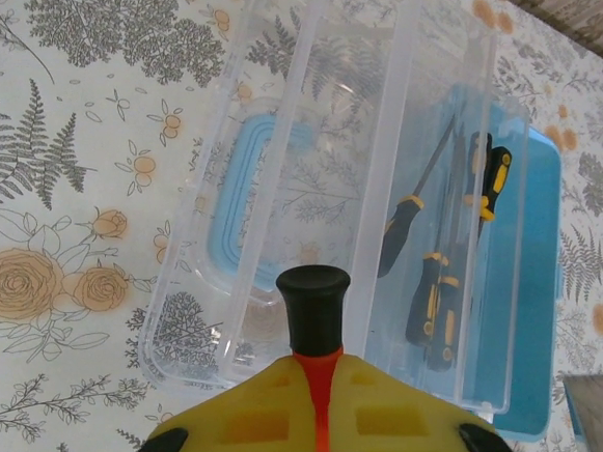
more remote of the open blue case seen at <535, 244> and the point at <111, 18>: the open blue case seen at <535, 244>
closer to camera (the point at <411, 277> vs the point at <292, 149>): the point at <411, 277>
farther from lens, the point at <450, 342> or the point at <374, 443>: the point at <450, 342>
